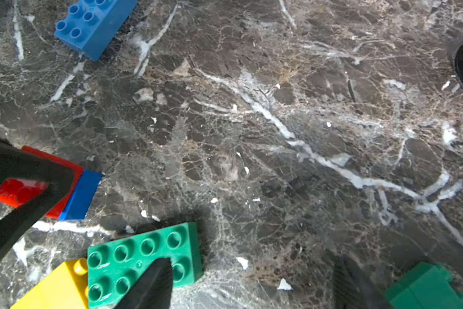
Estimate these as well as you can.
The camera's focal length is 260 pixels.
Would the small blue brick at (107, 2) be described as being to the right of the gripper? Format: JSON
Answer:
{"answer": false}
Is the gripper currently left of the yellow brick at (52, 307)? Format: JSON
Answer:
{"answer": false}
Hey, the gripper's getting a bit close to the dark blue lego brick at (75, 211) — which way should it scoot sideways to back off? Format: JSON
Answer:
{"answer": "right"}
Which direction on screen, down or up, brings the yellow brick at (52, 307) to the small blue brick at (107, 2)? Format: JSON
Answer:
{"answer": "up"}
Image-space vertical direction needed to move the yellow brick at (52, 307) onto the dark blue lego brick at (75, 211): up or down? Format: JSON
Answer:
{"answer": "up"}
